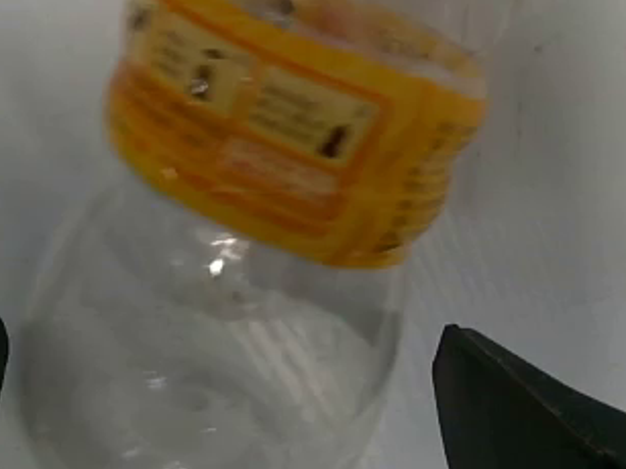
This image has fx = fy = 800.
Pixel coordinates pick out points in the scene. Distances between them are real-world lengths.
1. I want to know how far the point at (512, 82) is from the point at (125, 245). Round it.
0.09m
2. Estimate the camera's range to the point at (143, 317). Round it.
0.19m
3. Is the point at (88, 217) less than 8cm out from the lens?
No
